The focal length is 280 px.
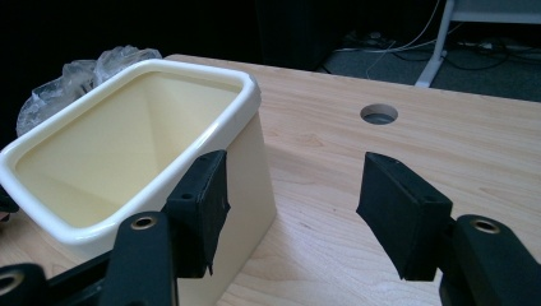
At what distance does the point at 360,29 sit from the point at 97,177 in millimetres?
2157

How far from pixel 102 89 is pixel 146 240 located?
243mm

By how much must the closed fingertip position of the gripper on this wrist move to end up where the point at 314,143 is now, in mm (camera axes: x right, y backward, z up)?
(50, -256, 19)

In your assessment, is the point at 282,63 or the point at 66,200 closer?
the point at 66,200

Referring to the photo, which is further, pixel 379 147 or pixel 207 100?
pixel 379 147

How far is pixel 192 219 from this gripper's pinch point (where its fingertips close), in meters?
0.052

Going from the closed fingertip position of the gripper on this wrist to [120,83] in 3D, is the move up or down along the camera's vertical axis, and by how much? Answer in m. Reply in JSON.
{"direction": "up", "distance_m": 0.073}

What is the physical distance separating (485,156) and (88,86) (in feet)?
1.682

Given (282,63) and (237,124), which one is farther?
(282,63)

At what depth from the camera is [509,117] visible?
13.38 inches

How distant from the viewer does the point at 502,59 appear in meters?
1.545

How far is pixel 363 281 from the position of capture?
9.19 inches

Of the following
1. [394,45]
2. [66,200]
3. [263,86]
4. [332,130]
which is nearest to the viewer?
[66,200]

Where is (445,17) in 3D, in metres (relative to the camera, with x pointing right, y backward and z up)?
(0.926, -1.448, 0.715)

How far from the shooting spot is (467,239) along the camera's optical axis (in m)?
0.061

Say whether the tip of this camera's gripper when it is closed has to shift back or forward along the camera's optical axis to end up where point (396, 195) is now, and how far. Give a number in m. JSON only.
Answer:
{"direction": "back", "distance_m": 0.035}

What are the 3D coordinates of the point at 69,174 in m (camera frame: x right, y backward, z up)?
(-0.178, -0.244, -0.019)

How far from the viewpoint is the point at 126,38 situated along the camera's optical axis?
101.5 cm

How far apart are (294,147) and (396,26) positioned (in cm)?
187.5

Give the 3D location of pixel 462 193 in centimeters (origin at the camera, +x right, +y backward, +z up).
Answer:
(19.4, -27.7, -4.1)

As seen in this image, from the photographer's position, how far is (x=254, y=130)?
8.33 inches

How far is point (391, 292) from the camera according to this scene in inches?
8.79

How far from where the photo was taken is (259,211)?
257mm

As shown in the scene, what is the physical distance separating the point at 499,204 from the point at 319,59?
164.0 cm

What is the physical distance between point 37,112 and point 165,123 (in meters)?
0.156

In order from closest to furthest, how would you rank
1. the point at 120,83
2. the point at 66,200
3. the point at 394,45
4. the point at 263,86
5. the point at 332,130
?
the point at 66,200 < the point at 120,83 < the point at 332,130 < the point at 263,86 < the point at 394,45

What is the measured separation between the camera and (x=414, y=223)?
7.0 cm
